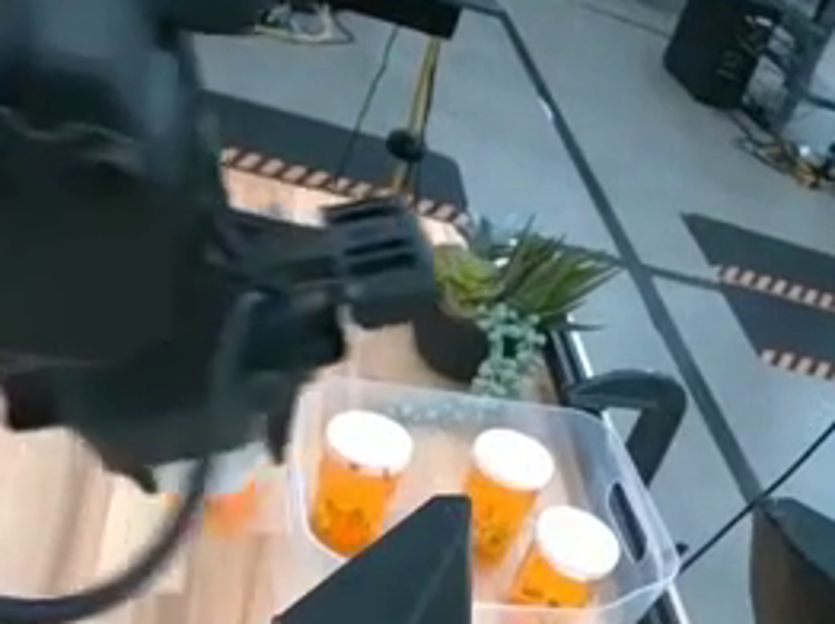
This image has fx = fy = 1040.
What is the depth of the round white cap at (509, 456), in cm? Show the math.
Actual size: about 4.7 cm
Endpoints: (476, 440), (550, 477)
Size in the image = sqrt((550 - 476)^2 + (477 - 440)^2) = 83 px
Depth = focal length * actual size / size in the image = 1040 * 4.7 / 83 = 58.9 cm
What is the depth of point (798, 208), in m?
4.356
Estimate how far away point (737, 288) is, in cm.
343.6
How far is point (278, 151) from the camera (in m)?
2.923
